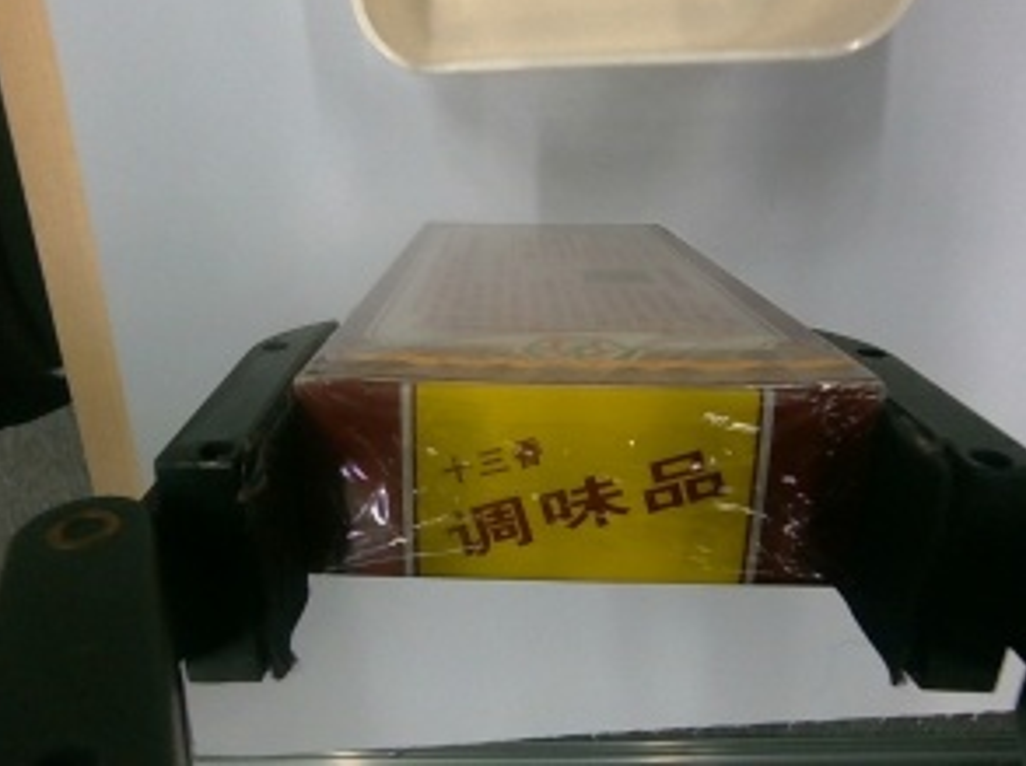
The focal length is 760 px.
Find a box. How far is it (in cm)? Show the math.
Pixel: (586, 421)
Endpoints: (299, 396), (876, 408)
Size in the image = √((876 − 299)² + (408 − 396)²) = 577 px
Real size ≈ 5.2 cm
Depth = focal length × real size / size in the image = 760 × 5.2 / 577 = 6.8 cm
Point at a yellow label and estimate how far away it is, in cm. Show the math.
Pixel: (583, 480)
Endpoints: (416, 478), (755, 487)
Size in the image = √((755 − 416)² + (487 − 478)²) = 339 px
Real size ≈ 3.0 cm
Depth = focal length × real size / size in the image = 760 × 3.0 / 339 = 6.7 cm
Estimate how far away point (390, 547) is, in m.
0.071
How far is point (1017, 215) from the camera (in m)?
0.283
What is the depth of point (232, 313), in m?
0.299
